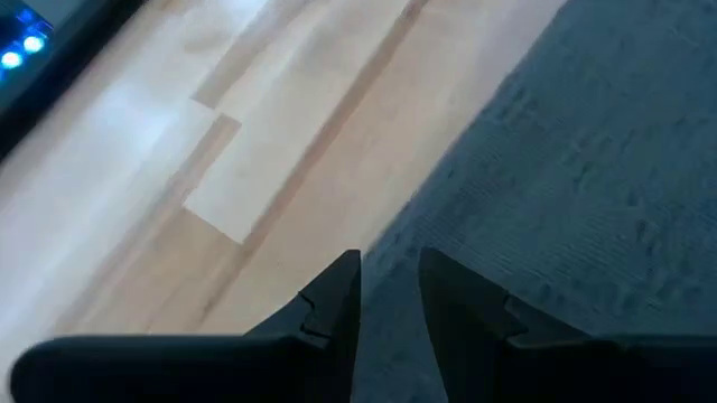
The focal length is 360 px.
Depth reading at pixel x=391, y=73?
Roughly 18.0cm.
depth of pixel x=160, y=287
Roughly 16.8cm.
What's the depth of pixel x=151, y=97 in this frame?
Roughly 21.8cm.
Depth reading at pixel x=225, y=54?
Roughly 21.6cm.
